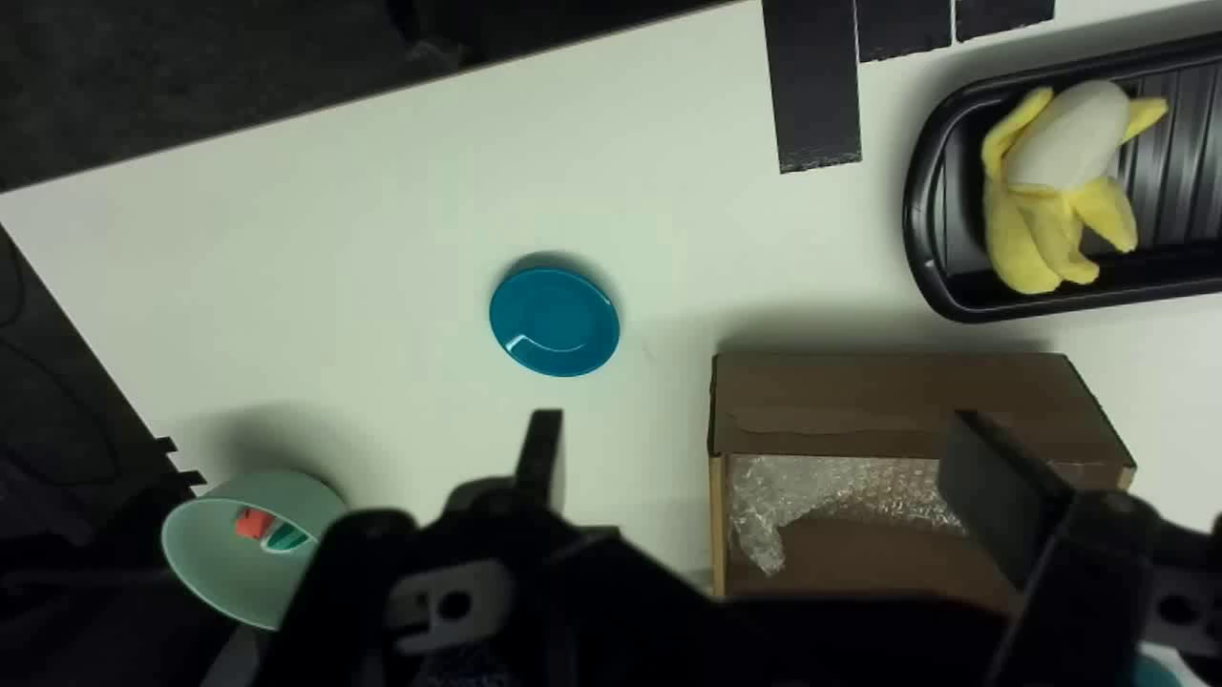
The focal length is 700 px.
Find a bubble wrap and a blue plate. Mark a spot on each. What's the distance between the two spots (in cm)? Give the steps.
Bubble wrap: pixel (867, 489), depth ~ 53.7 cm
Blue plate: pixel (554, 316), depth ~ 52.6 cm
Offset in the image plane ~ 27.3 cm
Depth offset = 53.7 - 52.6 = 1.1 cm
Total distance = sqrt(offset in the image plane**2 + depth offset**2) = sqrt(27.3**2 + 1.1**2) = 27.3 cm
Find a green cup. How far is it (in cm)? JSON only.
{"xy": [243, 578], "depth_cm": 66.3}
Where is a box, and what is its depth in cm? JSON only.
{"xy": [812, 406], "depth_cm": 45.2}
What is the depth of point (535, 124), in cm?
45.3
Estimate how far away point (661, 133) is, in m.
0.445
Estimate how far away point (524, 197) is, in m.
0.482
